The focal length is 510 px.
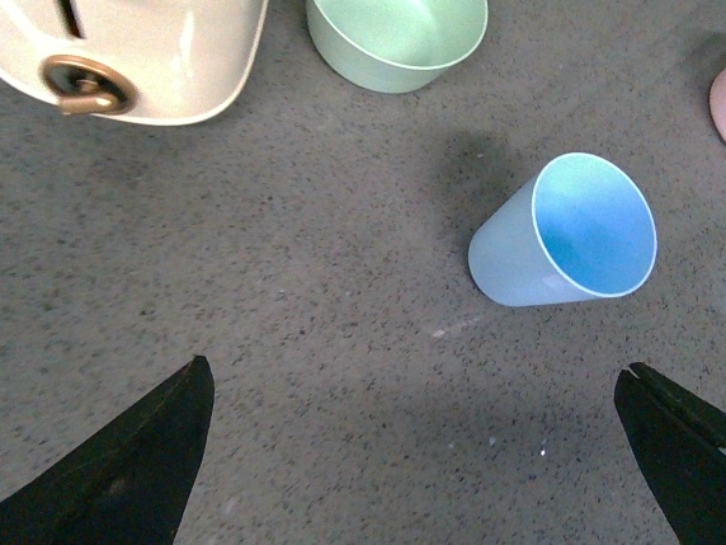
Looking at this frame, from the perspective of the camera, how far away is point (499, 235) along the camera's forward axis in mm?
275

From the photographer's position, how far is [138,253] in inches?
10.15

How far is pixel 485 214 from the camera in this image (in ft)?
1.104

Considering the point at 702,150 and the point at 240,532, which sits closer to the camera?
the point at 240,532

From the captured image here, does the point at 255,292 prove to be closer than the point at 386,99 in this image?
Yes

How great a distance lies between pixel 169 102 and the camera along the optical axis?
0.243 meters

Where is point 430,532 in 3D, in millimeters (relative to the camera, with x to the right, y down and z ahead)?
(35, 136, 263)

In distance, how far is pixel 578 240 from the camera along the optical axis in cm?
30.4

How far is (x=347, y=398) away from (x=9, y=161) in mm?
208

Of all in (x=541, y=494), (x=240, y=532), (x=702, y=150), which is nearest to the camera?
(x=240, y=532)

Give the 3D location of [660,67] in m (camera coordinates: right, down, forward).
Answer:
(0.264, -0.181, 0.443)

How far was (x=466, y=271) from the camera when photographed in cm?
31.8

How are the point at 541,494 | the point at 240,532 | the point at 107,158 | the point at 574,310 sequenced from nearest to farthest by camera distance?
the point at 240,532
the point at 107,158
the point at 541,494
the point at 574,310

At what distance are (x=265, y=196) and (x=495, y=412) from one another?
18.3 cm

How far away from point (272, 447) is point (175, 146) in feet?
0.556

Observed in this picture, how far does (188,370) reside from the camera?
9.3 centimetres

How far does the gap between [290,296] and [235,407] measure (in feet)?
0.209

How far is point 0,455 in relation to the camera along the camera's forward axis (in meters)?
0.216

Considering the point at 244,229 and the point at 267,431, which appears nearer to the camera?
the point at 267,431

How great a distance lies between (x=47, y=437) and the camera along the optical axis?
223 millimetres

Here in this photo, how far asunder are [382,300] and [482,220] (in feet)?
0.306

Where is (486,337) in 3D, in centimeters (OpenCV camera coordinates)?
(7.5, 3.9, 30.9)

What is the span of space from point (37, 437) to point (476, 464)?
219 mm
